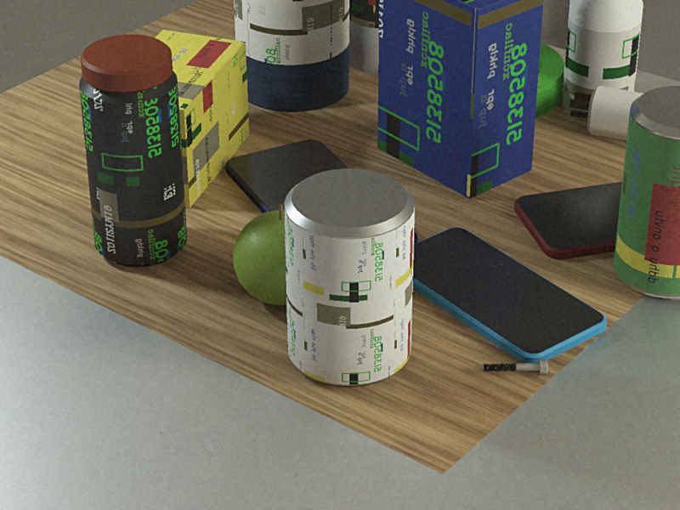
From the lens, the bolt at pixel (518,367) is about 96cm away.
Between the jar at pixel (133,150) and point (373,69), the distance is 34cm.
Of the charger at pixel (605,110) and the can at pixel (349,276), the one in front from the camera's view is the can.
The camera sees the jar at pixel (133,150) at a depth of 101cm.
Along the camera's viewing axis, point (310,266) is 92cm out.
